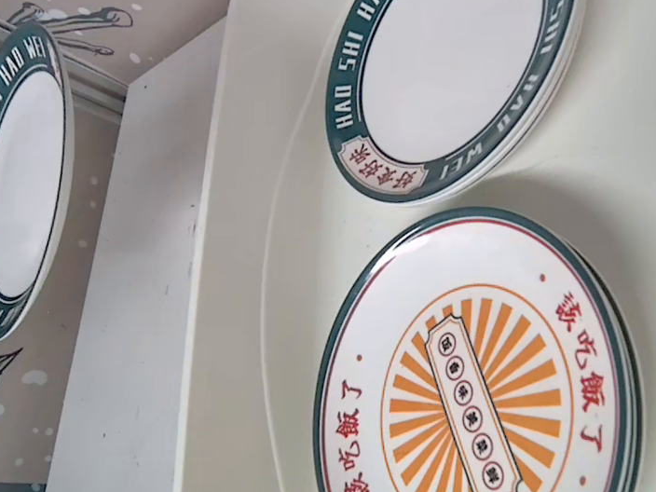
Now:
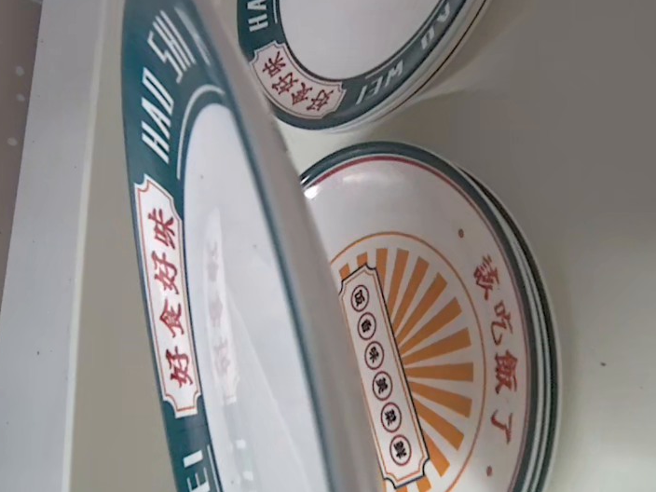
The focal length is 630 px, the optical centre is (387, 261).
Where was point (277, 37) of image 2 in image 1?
[361, 132]
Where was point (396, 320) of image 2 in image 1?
[483, 359]
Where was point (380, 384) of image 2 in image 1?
[470, 418]
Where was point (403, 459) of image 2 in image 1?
[495, 484]
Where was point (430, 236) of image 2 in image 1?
[512, 283]
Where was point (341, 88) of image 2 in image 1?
[423, 168]
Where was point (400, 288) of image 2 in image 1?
[485, 331]
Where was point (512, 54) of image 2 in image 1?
[575, 134]
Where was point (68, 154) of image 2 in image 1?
[143, 248]
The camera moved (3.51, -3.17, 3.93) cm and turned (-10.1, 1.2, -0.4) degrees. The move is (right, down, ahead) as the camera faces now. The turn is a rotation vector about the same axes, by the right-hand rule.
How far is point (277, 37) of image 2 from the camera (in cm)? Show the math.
In image 1: (361, 132)
Lens distortion: small, but non-square pixels can throw off triangulation
Depth ≈ 33.7 cm
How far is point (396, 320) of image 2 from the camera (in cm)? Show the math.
In image 1: (483, 359)
Lens distortion: small, but non-square pixels can throw off triangulation
Depth ≈ 26.2 cm
